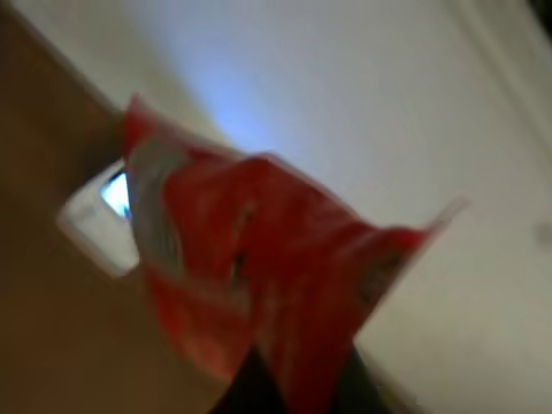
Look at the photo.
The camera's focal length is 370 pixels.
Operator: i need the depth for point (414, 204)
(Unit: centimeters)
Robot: Its depth is about 32.7 cm.
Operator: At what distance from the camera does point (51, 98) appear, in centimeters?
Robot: It's roughly 42.6 cm from the lens.
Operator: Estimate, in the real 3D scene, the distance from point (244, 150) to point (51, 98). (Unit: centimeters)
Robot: About 22.8 cm, straight-line.
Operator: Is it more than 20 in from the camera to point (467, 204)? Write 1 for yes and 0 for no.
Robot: 0
